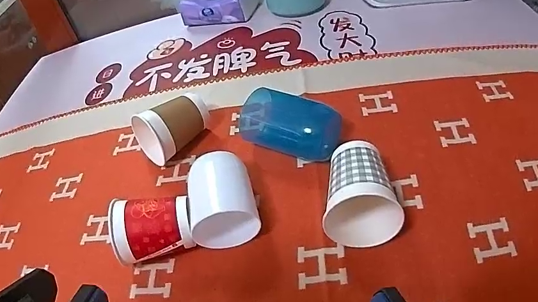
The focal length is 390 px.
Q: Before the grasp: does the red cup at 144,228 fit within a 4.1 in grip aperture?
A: Yes.
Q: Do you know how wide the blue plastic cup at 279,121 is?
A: About 2.6 in.
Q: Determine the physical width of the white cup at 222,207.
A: About 2.6 in.
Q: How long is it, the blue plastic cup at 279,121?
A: About 4.6 in.
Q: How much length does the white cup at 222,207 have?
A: About 4.0 in.
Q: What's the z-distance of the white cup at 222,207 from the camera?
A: About 14.5 in.
